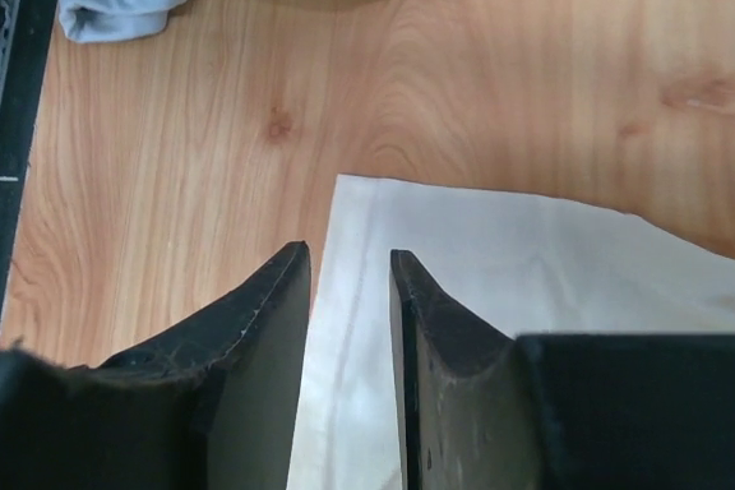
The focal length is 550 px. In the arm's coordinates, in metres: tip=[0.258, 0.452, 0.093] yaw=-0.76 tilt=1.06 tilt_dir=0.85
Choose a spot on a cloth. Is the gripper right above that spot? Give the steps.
Cloth: pixel (549, 263)
Going straight down, the gripper lands at: (371, 271)
Error right in the picture ≈ 0.069 m
Error up in the picture ≈ 0.002 m
Picture right, in the arm's axes = (cos(yaw), sin(yaw)) = (cos(-0.76), sin(-0.76)) = (0.725, -0.689)
Picture up, in the arm's axes = (-sin(yaw), cos(yaw)) = (0.689, 0.725)
Move = error right * picture right + error up * picture up = 0.069 * (0.725, -0.689) + 0.002 * (0.689, 0.725) = (0.051, -0.046) m
New position = tip + move = (0.258, 0.452) + (0.051, -0.046) = (0.309, 0.406) m
Distance to move = sqrt(0.051^2 + (-0.046)^2) = 0.069 m
Lined up (within 0.02 m)? 0.069 >= 0.02, so no
